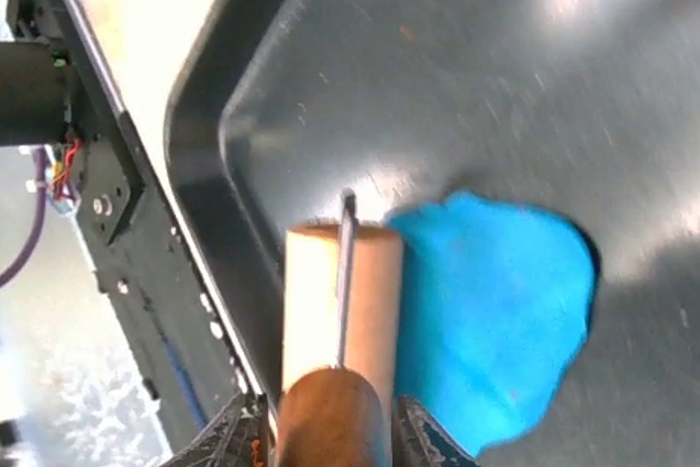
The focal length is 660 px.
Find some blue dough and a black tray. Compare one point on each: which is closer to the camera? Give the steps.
Blue dough: at (497, 266), depth ≈ 21.2 cm
Black tray: at (658, 94), depth ≈ 16.6 cm
Depths: 16.6 < 21.2
Closer: black tray
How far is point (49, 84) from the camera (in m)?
0.40
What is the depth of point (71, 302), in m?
0.52
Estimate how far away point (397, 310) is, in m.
0.23
